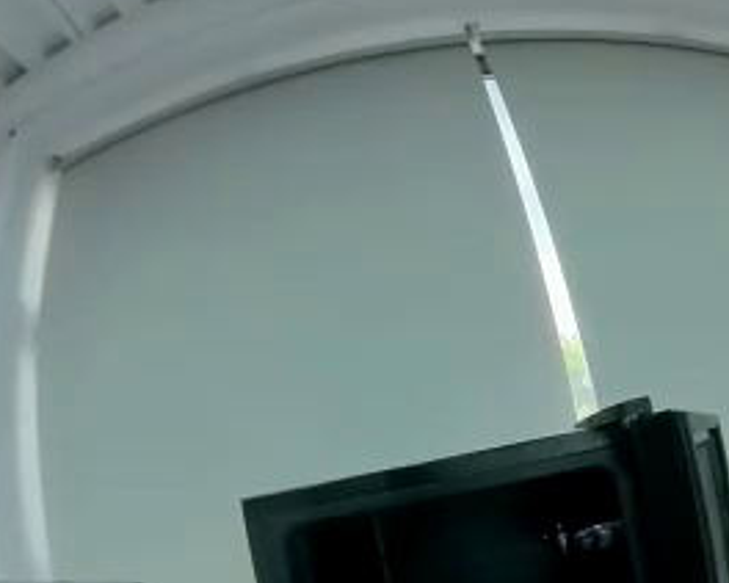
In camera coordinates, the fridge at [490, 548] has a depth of five hundred thirty-three millimetres.
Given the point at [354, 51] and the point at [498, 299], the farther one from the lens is the point at [354, 51].
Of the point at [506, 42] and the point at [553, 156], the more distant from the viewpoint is the point at [506, 42].
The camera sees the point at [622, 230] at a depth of one thousand one hundred sixty-nine millimetres.
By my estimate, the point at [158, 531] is one thousand fifty-nine millimetres from the camera.
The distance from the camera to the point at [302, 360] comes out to one thousand one hundred seventy-four millimetres.
